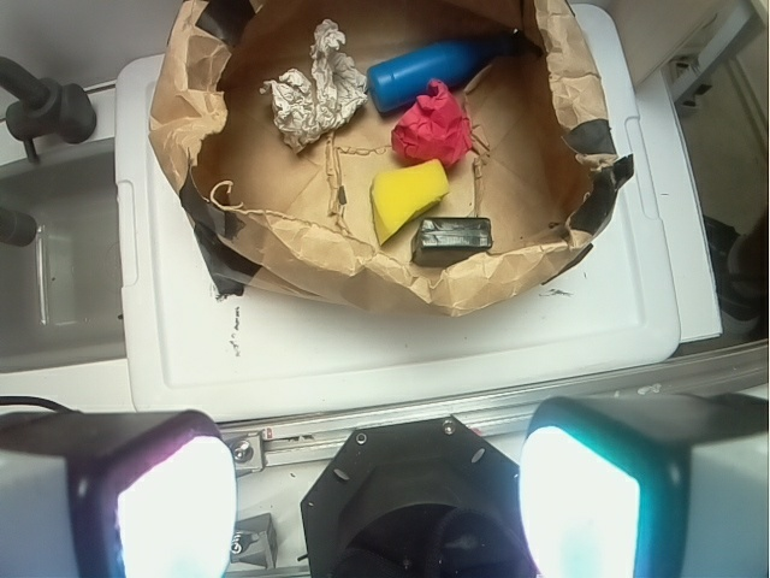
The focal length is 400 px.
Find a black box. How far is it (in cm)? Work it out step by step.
Location: (452, 239)
Edges: (411, 243), (490, 241)
Size in the image = √((490 - 411)² + (243 - 241)²) = 79 px
Real size ≈ 5.2 cm
Distance = focal length · real size / size in the image = 400 · 5.2 / 79 = 26.3 cm
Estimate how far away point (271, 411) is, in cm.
28.4
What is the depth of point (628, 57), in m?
0.29
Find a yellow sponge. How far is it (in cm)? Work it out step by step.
Location: (404, 200)
Edges: (374, 210), (447, 192)
Size in the image = √((447 - 374)² + (210 - 192)²) = 75 px
Real size ≈ 5.4 cm
Distance = focal length · real size / size in the image = 400 · 5.4 / 75 = 28.8 cm
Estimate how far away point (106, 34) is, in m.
0.29
